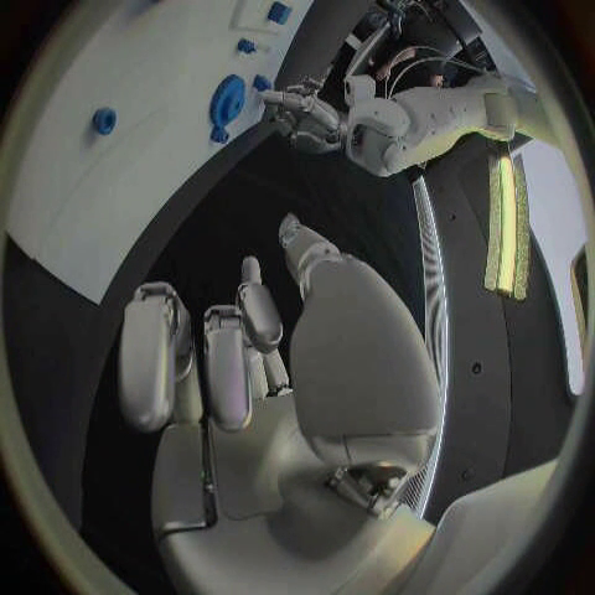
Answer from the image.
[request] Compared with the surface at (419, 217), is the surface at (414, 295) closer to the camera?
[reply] yes
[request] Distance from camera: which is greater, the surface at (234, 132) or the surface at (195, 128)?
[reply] the surface at (234, 132)
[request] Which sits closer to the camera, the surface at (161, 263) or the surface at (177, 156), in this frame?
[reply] the surface at (177, 156)
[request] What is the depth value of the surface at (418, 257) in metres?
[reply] 1.733 metres
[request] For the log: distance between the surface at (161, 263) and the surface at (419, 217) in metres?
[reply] 2.952 metres
